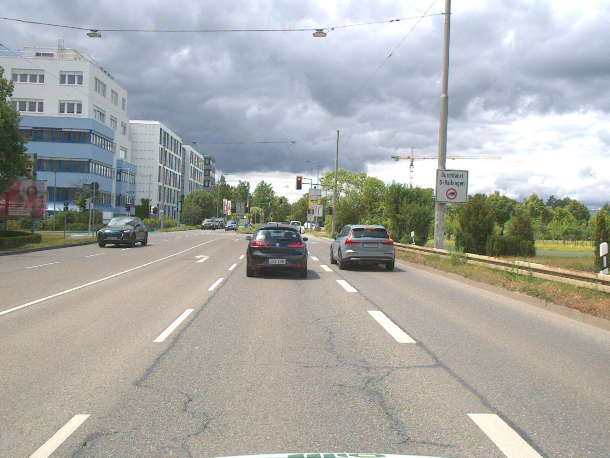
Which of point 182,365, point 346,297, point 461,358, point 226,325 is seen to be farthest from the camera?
point 346,297

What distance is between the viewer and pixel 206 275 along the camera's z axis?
58.6ft

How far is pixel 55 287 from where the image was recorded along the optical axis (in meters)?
14.2

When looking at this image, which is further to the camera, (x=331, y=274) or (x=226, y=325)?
(x=331, y=274)

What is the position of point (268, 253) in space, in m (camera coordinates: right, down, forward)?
(-0.97, 0.63, 16.44)

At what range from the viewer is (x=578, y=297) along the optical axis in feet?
36.4

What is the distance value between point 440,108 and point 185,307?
16.3 metres

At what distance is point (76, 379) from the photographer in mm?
6040

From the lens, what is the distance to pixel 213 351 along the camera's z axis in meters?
7.36

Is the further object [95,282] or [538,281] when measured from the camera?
[95,282]

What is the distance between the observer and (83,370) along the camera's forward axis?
635 cm

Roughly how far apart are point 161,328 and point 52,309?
2833mm

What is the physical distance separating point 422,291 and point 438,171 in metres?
10.8

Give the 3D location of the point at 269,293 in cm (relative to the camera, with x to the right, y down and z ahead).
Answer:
(-78, 134, 1340)

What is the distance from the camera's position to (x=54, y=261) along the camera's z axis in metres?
23.2

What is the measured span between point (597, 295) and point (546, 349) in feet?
12.9

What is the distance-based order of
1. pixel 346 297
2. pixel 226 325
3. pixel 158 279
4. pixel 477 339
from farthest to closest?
1. pixel 158 279
2. pixel 346 297
3. pixel 226 325
4. pixel 477 339

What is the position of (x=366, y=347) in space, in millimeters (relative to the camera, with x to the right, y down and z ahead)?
(777, 1423, 7772)

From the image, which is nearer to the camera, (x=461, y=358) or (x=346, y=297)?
(x=461, y=358)

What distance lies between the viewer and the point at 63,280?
15.7 m

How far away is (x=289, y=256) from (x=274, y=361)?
31.5ft

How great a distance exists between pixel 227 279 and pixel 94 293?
14.1ft

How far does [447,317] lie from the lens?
1040 cm
